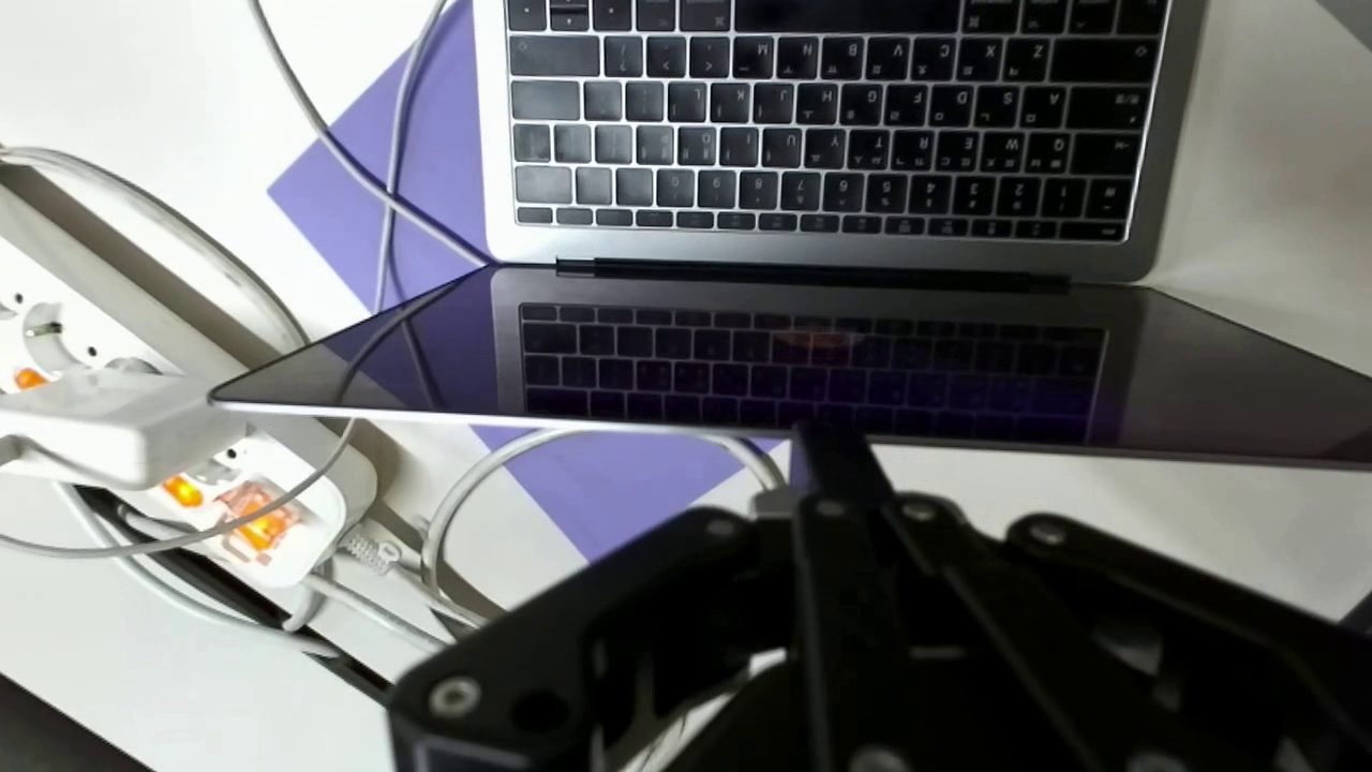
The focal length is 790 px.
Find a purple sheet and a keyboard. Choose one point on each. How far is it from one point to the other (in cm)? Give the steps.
Purple sheet: pixel (612, 484), depth ~ 42.3 cm
Keyboard: pixel (936, 119), depth ~ 33.9 cm
Difference across the image ~ 22.3 cm
Depth difference = 42.3 - 33.9 = 8.4 cm
Straight-line distance = sqrt(difference across the image**2 + depth difference**2) = sqrt(22.3**2 + 8.4**2) = 23.8 cm
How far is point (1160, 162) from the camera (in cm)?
33.6
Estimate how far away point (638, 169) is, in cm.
35.8
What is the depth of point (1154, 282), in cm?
36.0
